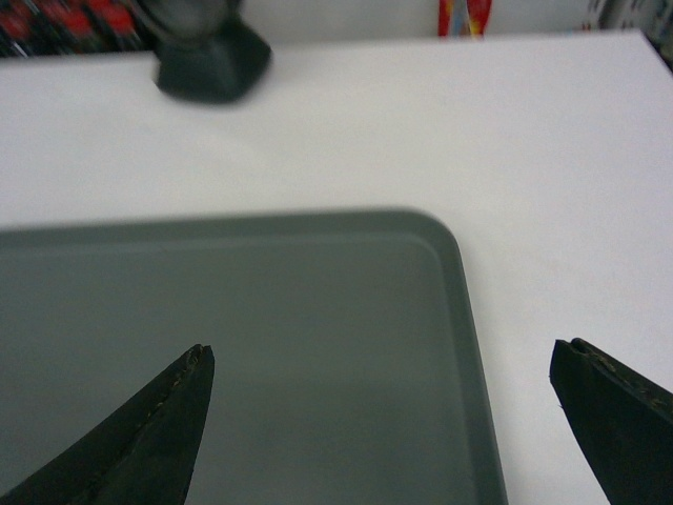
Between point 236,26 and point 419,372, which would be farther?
point 236,26

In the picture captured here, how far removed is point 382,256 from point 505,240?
0.251 ft

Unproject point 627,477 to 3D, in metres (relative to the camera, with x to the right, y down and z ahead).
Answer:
(0.053, 0.041, 0.078)

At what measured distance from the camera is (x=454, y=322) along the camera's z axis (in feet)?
0.710

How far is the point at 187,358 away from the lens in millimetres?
90

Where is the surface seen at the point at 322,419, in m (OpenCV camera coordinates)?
(-0.010, 0.076, 0.198)

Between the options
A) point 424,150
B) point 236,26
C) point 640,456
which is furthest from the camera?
point 236,26

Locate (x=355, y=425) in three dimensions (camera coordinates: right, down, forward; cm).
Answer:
(0.6, 7.8, 19.5)

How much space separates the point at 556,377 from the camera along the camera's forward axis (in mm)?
99

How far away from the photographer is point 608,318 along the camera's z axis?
0.221 m

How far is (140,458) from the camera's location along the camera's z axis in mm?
68

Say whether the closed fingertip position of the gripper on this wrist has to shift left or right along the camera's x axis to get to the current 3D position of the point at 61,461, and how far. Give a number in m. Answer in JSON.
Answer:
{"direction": "left", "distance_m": 0.052}

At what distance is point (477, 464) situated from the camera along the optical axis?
0.177 m

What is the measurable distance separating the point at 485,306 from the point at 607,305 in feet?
0.214

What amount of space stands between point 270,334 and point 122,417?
15.4 centimetres

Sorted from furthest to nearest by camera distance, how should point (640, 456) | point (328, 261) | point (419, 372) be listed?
point (328, 261) → point (419, 372) → point (640, 456)

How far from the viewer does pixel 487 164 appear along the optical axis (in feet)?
0.976

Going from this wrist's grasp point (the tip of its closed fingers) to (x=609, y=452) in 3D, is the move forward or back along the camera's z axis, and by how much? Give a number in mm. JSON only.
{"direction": "back", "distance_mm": 20}

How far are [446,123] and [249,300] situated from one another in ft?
0.679

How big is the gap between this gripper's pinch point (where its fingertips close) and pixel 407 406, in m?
0.110

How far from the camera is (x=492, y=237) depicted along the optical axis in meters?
0.258

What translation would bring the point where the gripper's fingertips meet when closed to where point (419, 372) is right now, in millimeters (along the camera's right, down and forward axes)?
(28, 34, 106)

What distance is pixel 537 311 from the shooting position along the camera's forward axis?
22.5 centimetres

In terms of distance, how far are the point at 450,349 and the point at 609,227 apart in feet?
0.442

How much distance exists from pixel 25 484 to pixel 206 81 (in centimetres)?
37.1

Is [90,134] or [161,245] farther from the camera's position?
[90,134]
